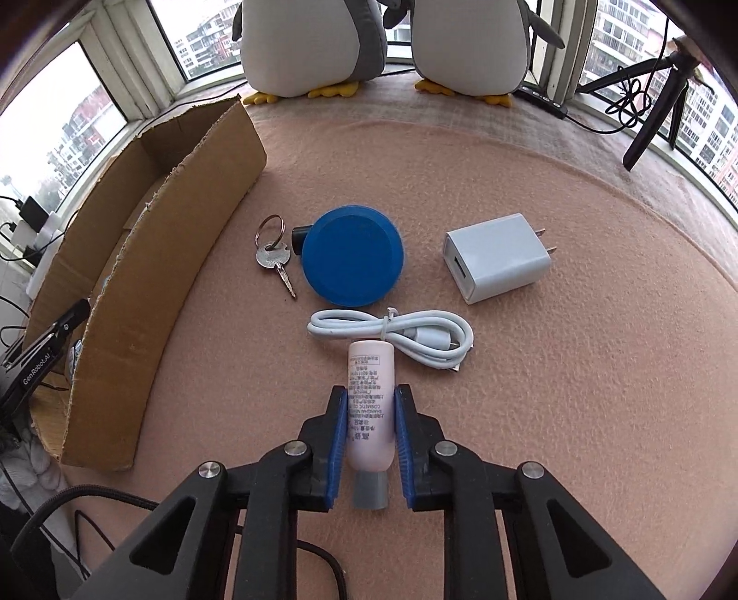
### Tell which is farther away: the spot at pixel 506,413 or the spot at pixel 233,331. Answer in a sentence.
The spot at pixel 233,331 is the more distant one.

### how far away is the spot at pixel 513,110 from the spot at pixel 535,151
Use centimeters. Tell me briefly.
Estimated: 8.7 centimeters.

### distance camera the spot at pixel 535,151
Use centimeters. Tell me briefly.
Close to 17.6 centimeters.

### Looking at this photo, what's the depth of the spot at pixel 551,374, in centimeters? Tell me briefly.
Looks like 12.2 centimeters.

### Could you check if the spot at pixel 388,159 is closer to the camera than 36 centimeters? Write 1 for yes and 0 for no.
1

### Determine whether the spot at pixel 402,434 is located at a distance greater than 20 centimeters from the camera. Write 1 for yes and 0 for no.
0

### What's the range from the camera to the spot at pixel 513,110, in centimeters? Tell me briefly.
Maybe 20.9 centimeters.

